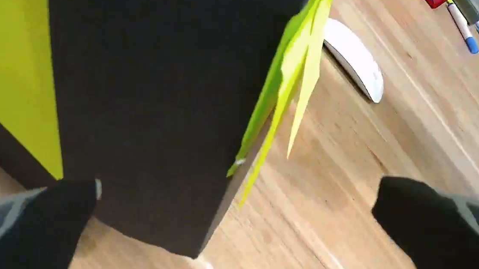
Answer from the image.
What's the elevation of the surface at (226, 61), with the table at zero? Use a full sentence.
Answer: Relative to the table, the height of the surface at (226, 61) is 0.151 metres.
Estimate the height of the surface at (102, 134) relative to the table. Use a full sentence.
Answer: The surface at (102, 134) is 0.096 metres above the table.
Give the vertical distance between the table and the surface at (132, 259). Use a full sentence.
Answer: Measured up from the table, the surface at (132, 259) is at 0.000 metres.
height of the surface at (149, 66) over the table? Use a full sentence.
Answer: The surface at (149, 66) is 0.134 metres above the table.
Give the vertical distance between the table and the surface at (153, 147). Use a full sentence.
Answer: The surface at (153, 147) is 0.107 metres above the table.
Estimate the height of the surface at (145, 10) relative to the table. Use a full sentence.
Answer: Measured up from the table, the surface at (145, 10) is at 0.148 metres.
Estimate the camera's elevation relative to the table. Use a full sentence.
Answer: The camera is 0.217 metres above the table.
